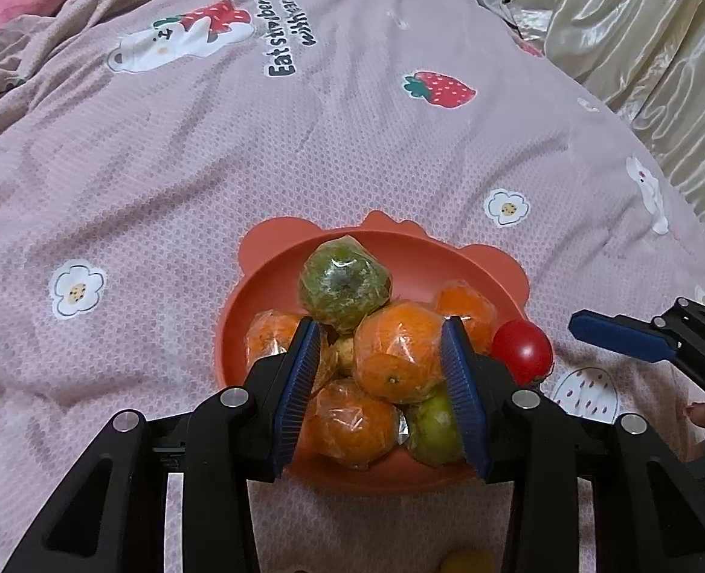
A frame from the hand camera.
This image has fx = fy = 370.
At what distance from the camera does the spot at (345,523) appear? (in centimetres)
14.3 cm.
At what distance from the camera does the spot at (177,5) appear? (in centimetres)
About 30.8 cm.
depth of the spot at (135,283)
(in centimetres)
The spot at (135,283) sits about 16.6 cm away.
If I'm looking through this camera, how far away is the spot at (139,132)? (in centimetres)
The camera is 20.3 cm from the spot at (139,132).
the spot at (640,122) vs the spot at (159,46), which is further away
The spot at (640,122).
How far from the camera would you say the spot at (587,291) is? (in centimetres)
Its depth is about 22.0 cm.
